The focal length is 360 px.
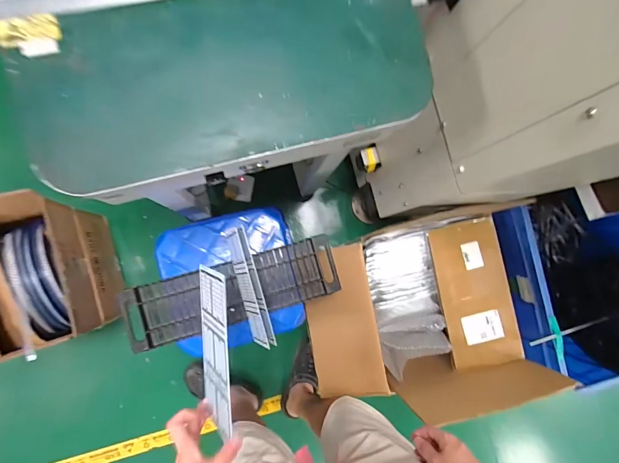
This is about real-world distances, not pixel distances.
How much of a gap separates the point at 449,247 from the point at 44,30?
96.2cm

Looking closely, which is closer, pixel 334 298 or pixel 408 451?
pixel 408 451

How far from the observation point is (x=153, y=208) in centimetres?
122.8

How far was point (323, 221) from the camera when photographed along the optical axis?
1881 millimetres

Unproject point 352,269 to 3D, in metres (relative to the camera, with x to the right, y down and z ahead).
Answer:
(0.114, 0.100, 0.957)

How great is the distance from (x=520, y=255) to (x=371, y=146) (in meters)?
0.55

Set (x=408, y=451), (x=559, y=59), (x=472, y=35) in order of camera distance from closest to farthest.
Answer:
(x=559, y=59), (x=472, y=35), (x=408, y=451)

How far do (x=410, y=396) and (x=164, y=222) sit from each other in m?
1.01

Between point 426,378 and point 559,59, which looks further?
point 426,378

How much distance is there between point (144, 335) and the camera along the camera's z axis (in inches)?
30.19

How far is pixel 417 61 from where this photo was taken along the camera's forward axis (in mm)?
405

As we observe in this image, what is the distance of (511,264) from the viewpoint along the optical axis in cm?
111.6

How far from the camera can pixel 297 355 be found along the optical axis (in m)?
1.25

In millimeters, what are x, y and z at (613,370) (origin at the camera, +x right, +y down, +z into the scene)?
(873, 399, 1035)

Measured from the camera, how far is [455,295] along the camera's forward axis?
100.4cm

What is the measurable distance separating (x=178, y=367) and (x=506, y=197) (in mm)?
1120

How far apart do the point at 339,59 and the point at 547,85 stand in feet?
0.83

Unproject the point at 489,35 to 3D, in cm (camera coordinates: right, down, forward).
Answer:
(24.6, -26.8, 49.1)

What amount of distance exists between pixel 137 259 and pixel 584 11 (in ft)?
4.14

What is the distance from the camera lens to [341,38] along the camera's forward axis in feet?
1.31

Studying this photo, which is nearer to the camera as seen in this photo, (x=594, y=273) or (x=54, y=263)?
(x=54, y=263)

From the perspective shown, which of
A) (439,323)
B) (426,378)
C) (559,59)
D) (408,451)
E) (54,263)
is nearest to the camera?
(559,59)

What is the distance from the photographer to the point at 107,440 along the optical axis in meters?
1.23
